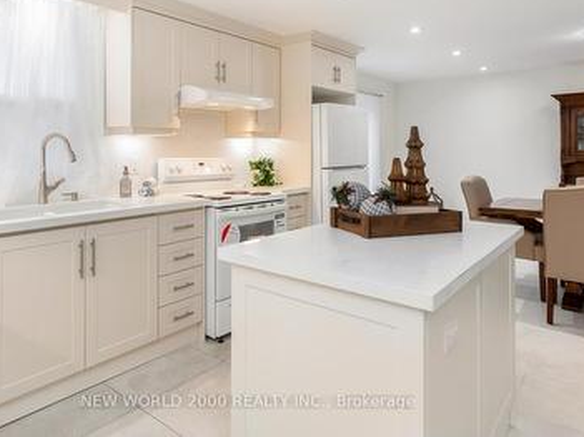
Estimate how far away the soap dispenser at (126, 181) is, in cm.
295.7
